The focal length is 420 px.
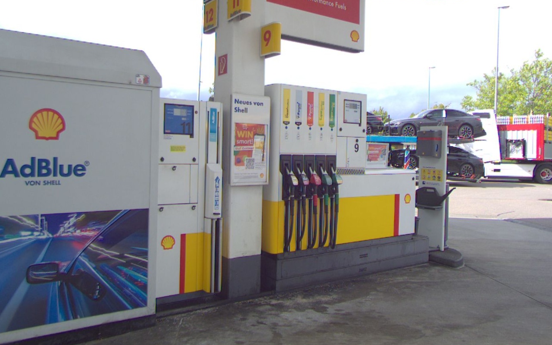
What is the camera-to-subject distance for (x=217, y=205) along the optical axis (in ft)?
14.2

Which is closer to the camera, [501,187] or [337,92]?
[337,92]

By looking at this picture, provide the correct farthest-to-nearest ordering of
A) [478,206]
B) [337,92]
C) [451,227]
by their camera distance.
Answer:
[478,206], [451,227], [337,92]

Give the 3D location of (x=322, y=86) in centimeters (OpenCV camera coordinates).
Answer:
(52, -93, 475)

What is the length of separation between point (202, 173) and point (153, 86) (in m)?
0.91

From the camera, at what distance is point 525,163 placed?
24236 mm

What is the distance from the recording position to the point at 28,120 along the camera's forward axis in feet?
9.77

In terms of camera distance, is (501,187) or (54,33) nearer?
(54,33)

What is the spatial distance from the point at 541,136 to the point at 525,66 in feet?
147

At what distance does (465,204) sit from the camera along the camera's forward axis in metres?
13.0

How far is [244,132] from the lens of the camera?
422 cm

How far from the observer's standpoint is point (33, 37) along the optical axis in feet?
9.80

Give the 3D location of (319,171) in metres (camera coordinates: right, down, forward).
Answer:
(0.49, -0.01, 4.81)

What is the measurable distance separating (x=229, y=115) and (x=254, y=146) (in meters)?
0.41

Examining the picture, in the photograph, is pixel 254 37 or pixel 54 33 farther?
pixel 254 37

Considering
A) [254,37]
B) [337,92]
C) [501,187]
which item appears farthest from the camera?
[501,187]

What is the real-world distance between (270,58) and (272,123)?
25.3 inches

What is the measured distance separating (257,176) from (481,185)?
19.2 m

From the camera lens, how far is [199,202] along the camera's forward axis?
3.98m

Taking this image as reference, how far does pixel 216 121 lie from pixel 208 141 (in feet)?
0.74

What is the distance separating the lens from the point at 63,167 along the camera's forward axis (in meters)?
3.13

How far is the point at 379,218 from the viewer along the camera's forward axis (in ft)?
17.8

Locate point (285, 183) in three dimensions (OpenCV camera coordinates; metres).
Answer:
(0.10, 0.10, 4.43)
